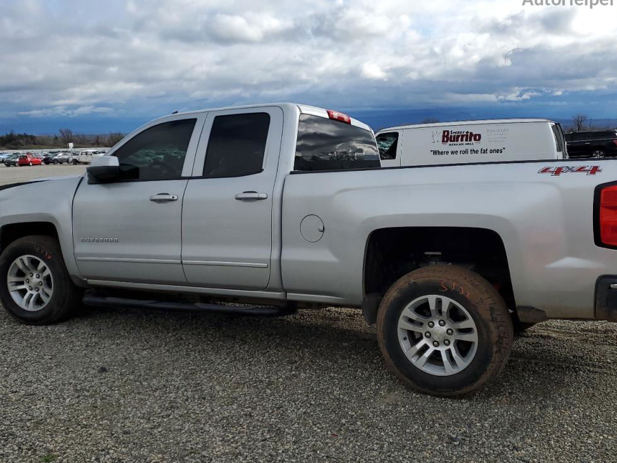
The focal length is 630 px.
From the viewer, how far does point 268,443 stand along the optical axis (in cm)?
347

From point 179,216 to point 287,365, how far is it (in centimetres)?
146

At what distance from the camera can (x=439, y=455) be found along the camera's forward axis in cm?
331

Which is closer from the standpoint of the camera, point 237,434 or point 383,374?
point 237,434

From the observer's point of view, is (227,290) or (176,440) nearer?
(176,440)

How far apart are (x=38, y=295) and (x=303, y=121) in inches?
118

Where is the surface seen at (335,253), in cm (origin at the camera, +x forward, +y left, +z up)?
(435, -19, -16)

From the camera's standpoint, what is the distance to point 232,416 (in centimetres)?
383

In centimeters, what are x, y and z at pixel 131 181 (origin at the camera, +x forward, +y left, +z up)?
(538, 150, 42)

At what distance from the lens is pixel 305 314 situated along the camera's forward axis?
628cm

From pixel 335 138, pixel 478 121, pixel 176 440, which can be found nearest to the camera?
pixel 176 440

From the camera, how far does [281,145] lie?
481 centimetres

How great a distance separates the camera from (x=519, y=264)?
378 centimetres

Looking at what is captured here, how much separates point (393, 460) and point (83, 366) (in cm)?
261

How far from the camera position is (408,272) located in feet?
14.8

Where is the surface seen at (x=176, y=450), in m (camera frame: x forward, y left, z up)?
(3.42, 0.72, -1.19)

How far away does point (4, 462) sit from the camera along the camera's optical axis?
331 centimetres

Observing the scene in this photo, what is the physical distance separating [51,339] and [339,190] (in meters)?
2.92

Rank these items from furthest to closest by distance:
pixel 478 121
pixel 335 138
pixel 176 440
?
1. pixel 478 121
2. pixel 335 138
3. pixel 176 440

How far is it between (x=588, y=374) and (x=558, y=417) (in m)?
0.87

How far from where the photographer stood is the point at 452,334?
3.98 m

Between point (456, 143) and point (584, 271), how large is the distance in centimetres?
1103
